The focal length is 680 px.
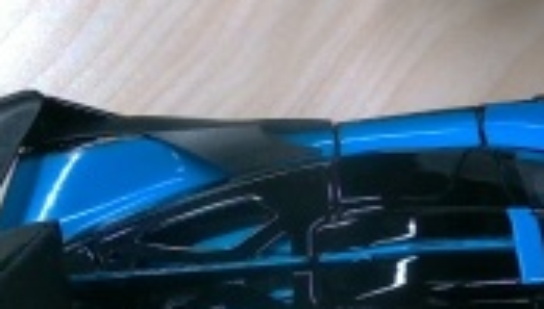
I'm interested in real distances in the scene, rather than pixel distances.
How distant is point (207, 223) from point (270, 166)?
0.011 m

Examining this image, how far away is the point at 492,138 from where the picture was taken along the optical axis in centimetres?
9.2

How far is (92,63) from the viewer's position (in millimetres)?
164

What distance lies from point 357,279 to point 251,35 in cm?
9.2

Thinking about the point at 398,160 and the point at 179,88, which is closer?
the point at 398,160

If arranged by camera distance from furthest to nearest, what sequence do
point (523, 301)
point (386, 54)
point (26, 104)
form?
point (386, 54) → point (26, 104) → point (523, 301)

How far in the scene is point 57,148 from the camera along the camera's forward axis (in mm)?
100

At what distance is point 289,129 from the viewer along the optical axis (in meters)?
0.099

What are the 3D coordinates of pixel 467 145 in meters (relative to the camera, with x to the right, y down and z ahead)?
(0.027, -0.001, 0.092)

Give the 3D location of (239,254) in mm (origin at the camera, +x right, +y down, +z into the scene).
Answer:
(-4, 13, 87)

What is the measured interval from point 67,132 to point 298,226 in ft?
0.123

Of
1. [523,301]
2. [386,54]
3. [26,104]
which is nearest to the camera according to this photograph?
[523,301]

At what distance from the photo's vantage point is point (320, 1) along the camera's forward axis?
167 millimetres

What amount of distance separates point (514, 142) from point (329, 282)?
0.107 feet

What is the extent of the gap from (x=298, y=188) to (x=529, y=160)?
31 millimetres

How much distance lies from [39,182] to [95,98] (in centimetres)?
6.3

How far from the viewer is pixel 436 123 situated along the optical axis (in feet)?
0.314

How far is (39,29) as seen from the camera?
172mm

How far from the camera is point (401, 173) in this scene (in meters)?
0.090

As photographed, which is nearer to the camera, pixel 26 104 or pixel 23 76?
pixel 26 104

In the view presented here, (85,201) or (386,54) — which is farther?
(386,54)

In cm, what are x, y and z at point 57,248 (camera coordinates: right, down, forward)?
(-2.5, 1.1, 8.3)

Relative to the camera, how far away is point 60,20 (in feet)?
0.566
